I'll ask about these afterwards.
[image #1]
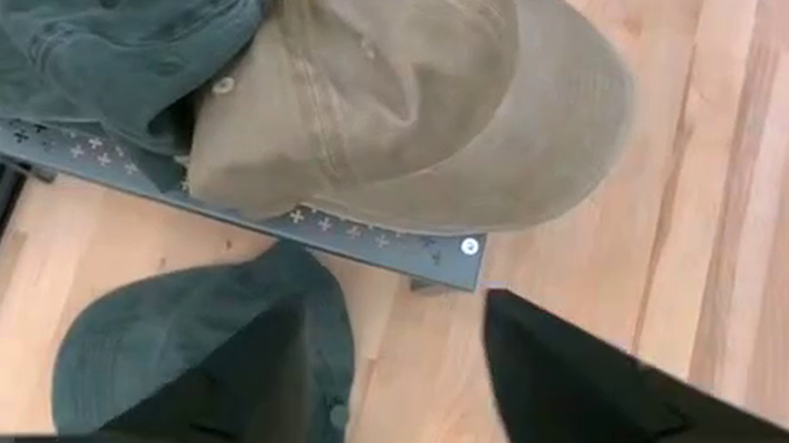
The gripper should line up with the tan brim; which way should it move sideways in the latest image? right
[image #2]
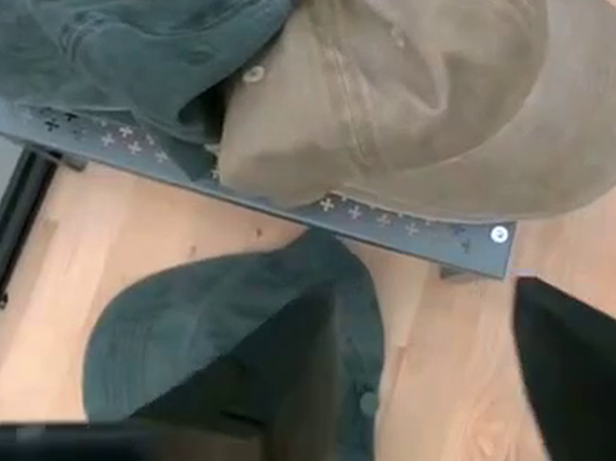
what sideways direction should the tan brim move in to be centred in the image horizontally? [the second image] left
